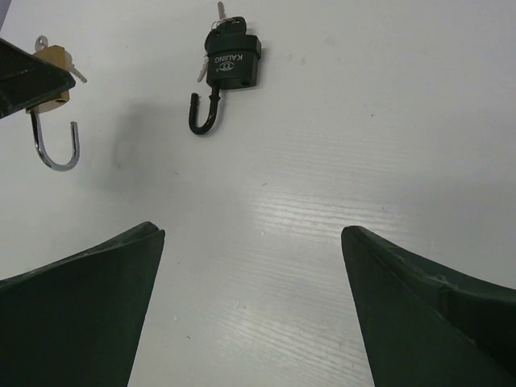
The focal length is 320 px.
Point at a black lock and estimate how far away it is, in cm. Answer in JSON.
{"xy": [234, 52], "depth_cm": 32.7}
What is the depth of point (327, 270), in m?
0.27
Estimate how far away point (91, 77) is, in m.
0.46
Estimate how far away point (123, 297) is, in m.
0.11
